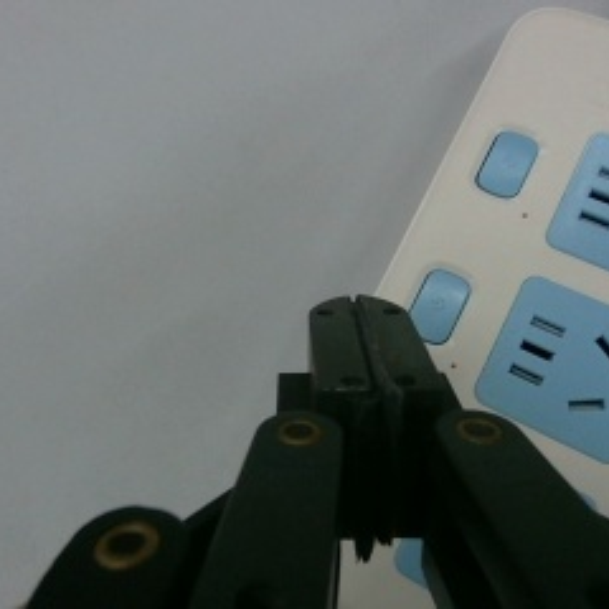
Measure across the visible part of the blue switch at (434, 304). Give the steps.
Real size ≈ 1.2 cm
Opposite edges: (416, 295), (459, 317)
Size in pixels = √((459 - 416)² + (317 - 295)²) = 48 px
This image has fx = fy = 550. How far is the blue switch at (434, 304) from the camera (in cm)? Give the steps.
Distance from the camera = focal length · real size / size in pixels = 550 · 1.2 / 48 = 13.8 cm
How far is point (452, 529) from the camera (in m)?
0.069
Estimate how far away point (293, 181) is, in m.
0.187
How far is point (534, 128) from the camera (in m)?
0.144
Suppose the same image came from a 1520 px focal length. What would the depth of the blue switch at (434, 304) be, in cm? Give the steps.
Distance from the camera = focal length · real size / size in pixels = 1520 · 1.2 / 48 = 38.0 cm
